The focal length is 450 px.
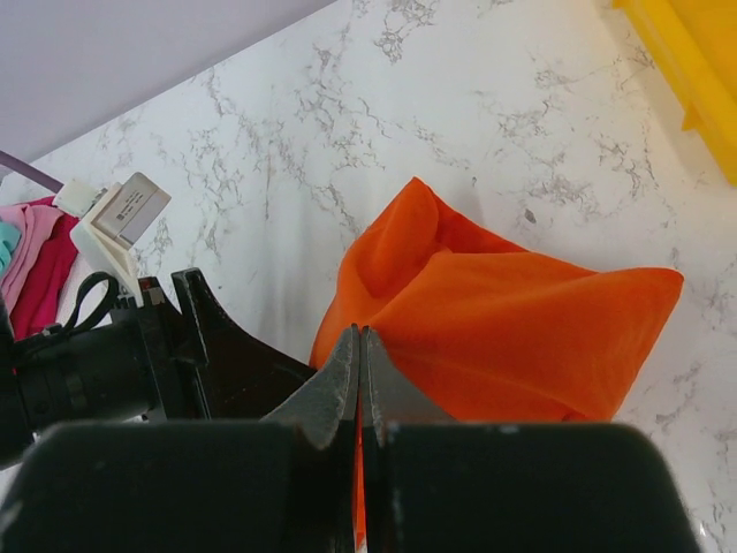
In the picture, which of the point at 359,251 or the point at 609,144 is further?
the point at 609,144

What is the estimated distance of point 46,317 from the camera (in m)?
0.543

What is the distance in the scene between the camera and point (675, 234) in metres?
0.276

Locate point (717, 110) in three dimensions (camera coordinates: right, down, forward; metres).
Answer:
(0.183, -0.087, 0.232)

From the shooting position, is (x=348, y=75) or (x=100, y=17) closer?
(x=348, y=75)

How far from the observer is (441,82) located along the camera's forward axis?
0.405 metres

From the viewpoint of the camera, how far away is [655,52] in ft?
1.032

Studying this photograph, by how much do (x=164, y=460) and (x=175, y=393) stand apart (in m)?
0.220

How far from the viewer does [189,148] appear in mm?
550

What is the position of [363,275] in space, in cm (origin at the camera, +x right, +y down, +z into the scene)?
(-0.2, -0.1, 23.2)

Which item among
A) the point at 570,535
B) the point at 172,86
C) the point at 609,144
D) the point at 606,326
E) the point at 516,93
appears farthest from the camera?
the point at 172,86

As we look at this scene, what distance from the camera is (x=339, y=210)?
1.331 feet

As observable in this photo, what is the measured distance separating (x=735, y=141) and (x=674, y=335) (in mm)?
108

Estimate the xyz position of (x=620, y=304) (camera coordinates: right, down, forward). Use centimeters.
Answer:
(11.9, 1.3, 21.0)

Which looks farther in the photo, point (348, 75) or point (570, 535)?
point (348, 75)

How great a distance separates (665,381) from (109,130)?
740mm

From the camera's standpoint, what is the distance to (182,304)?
245 mm

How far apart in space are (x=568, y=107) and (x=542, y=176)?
0.061 metres

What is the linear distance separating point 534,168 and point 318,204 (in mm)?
191

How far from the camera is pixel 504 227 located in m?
0.328

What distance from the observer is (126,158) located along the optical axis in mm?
611

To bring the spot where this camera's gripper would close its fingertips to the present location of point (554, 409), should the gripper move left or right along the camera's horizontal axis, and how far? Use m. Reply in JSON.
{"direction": "right", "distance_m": 0.087}

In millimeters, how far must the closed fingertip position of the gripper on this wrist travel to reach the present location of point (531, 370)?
92

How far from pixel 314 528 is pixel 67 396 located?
0.694ft

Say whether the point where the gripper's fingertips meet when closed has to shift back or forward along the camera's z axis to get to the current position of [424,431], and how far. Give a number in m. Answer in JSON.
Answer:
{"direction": "back", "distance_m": 0.115}

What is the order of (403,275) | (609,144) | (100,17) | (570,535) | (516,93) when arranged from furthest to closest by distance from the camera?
(100,17) > (516,93) > (609,144) > (403,275) > (570,535)

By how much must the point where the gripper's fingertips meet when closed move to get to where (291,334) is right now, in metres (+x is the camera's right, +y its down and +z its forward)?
(-0.061, 0.027, 0.231)
